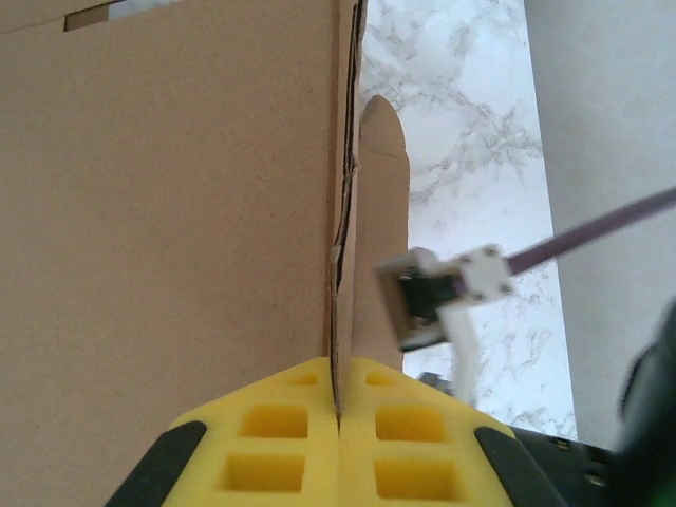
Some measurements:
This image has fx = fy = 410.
> Say the depth of the small white connector at (436,294). Report lengths in inches.
6.2 inches.
> quick check: the spot at pixel (531,208) or the spot at pixel (26,376) closer to cam?
The spot at pixel (26,376).
> Ranking the paper box at (170,212) and the spot at pixel (646,273) by distance from the camera, which comes out farther?
The spot at pixel (646,273).
> What's the 3D distance the paper box at (170,212) to the small white connector at (436,294)? Report lengths in inches.
5.3 inches.
> How far does the spot at pixel (508,19) lie from the point of view of this shot? Report lengths in inches.
17.5 inches.
> Depth reading at the spot at pixel (474,34)? Report lengths in inches.
15.9 inches.
